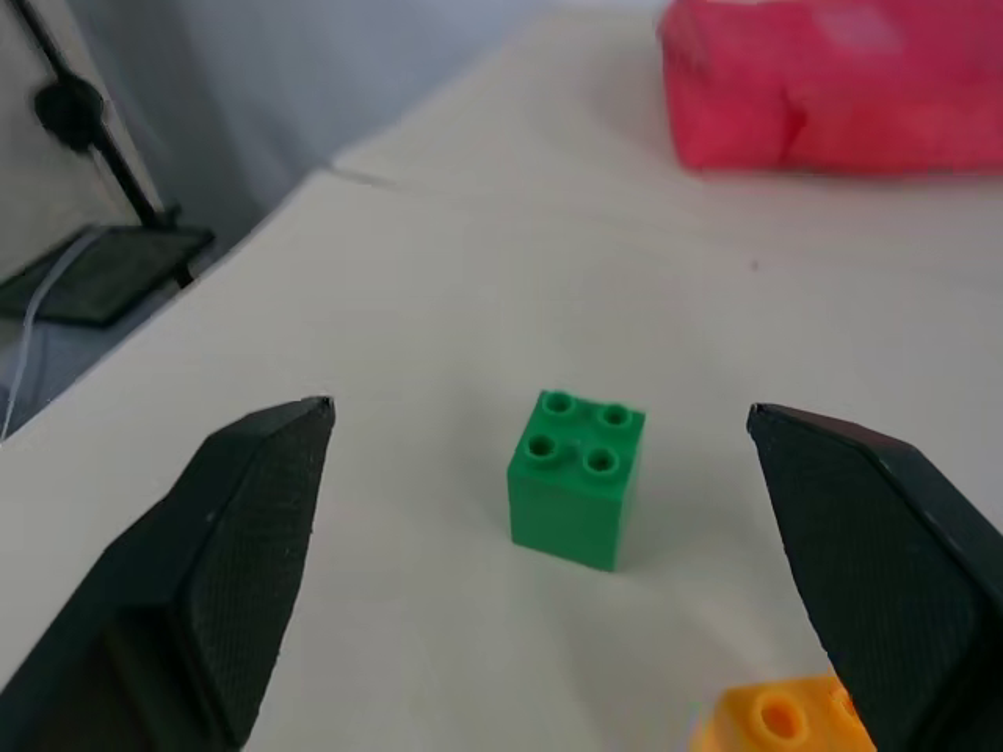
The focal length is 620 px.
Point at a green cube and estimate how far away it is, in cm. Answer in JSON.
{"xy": [575, 477], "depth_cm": 14.9}
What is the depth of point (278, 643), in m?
0.077
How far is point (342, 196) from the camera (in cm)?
34.5
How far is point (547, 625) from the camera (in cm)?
15.4
